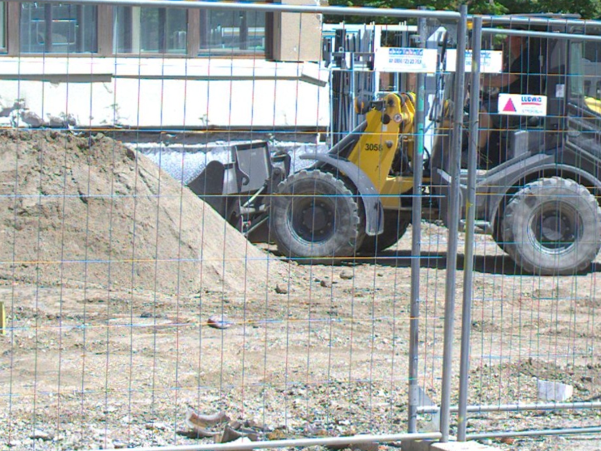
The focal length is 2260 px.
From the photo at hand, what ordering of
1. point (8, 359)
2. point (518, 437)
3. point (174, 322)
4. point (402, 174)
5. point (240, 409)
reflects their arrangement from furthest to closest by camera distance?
point (402, 174) → point (174, 322) → point (8, 359) → point (240, 409) → point (518, 437)

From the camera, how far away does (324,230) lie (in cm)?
2164

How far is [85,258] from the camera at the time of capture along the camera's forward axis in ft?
61.9

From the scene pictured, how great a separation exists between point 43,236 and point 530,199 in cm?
481

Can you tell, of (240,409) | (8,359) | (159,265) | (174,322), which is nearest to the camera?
(240,409)

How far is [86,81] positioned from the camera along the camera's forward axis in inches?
1170

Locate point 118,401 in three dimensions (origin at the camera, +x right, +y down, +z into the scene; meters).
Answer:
(-0.97, 0.93, 12.02)

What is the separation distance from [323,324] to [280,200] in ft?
22.2

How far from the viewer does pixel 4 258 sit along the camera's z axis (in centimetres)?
1891

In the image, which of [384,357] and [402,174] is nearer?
[384,357]

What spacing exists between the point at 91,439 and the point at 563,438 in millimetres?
2299

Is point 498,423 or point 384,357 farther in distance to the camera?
point 384,357

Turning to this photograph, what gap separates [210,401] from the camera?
40.5ft

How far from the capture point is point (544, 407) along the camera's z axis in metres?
12.2

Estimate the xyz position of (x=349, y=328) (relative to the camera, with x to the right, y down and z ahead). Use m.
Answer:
(0.35, 0.72, 15.88)

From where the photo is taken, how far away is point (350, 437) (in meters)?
11.0

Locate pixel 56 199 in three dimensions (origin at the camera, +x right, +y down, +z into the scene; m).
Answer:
(-2.09, -0.22, 19.33)

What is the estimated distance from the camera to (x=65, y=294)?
17858 mm

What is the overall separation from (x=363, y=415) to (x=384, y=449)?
1.84 meters

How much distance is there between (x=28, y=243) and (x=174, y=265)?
1265mm

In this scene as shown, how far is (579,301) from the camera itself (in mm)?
18833

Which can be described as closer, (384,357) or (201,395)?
(201,395)

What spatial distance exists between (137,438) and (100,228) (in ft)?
28.3
